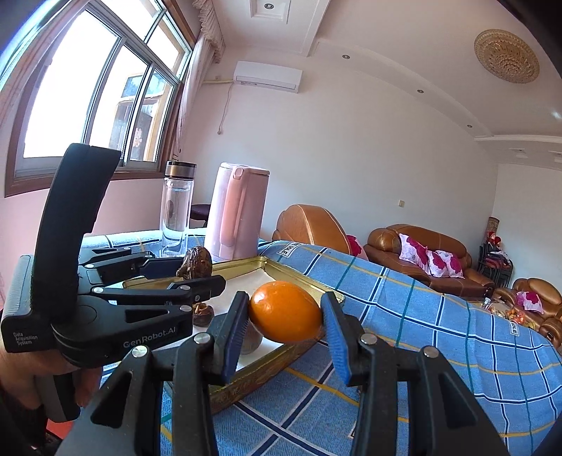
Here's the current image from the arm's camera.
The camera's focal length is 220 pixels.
Query: What distance separates the surface at (436, 322) from the camera (cm)?
Result: 32.0 cm
Query: For the log: distance between the big round orange at (285, 312) and the surface at (253, 240) (cm)?
Result: 41.8 cm
Query: What's the distance to the surface at (124, 140) from the camera position (cm)?
Result: 123.5 cm
Query: Estimate the real-world distance between the surface at (436, 322) and the surface at (225, 70). I need it in cm.
Result: 299.7 cm
Query: For my depth test, please say which of the surface at (116, 332) and the surface at (312, 215) is the farther object.
Result: the surface at (312, 215)
